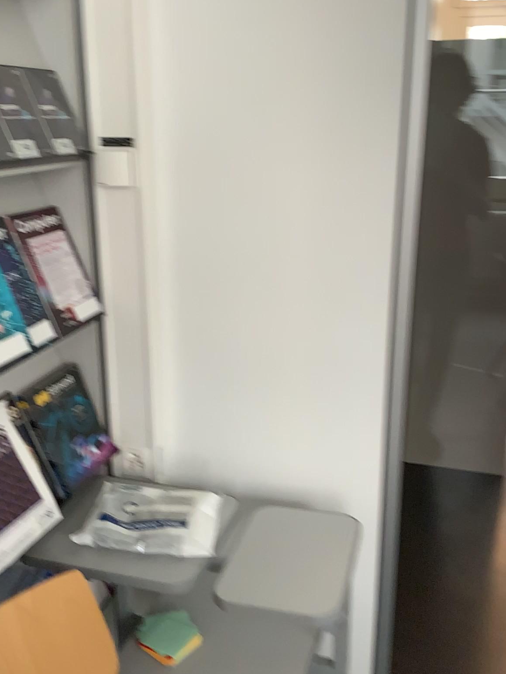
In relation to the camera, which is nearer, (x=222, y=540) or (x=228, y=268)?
(x=222, y=540)

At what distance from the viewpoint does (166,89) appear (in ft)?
5.08

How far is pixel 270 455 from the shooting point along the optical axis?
1.75 metres

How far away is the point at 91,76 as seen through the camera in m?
1.49

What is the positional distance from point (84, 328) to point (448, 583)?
167 cm

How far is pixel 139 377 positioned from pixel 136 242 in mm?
341

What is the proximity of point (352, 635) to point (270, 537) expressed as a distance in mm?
460

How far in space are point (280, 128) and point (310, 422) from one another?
0.70m

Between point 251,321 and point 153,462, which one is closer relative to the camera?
point 251,321

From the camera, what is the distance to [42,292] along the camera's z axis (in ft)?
4.66

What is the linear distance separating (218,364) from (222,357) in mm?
20

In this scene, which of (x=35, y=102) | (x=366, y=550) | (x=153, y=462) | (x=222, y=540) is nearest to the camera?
(x=35, y=102)

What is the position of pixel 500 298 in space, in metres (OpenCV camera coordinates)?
(1.08, -0.17, 3.03)

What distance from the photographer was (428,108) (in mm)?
1914

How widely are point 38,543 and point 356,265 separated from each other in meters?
0.91

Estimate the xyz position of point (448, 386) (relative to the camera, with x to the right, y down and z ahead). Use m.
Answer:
(0.89, 0.23, 3.20)

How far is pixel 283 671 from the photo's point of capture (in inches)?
56.3

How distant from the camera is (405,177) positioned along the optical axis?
4.79 feet

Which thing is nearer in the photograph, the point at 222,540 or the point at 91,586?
the point at 222,540

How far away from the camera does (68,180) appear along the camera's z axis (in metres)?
1.56

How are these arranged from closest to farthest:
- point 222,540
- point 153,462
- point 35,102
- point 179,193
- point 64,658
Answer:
point 64,658, point 35,102, point 222,540, point 179,193, point 153,462

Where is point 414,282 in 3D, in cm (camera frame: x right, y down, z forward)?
(36, -12, 155)

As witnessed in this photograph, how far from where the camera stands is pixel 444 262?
3040 mm
